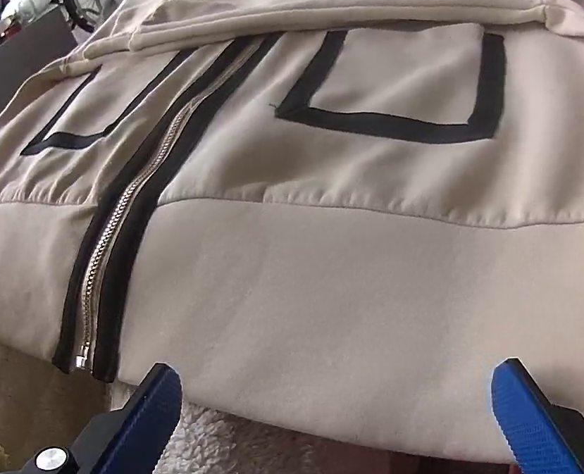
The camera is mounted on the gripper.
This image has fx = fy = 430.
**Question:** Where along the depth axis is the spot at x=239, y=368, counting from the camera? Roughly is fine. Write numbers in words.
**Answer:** fifteen centimetres

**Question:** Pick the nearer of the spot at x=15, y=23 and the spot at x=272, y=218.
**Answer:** the spot at x=272, y=218

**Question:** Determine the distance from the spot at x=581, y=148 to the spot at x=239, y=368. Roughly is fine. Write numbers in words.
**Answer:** seventeen centimetres

